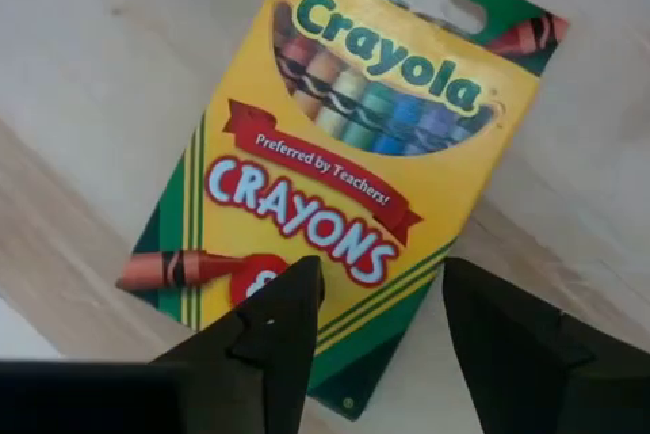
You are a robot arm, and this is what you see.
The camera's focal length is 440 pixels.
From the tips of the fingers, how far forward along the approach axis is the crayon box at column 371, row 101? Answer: 0.008 meters
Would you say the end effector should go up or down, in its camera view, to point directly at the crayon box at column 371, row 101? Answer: up
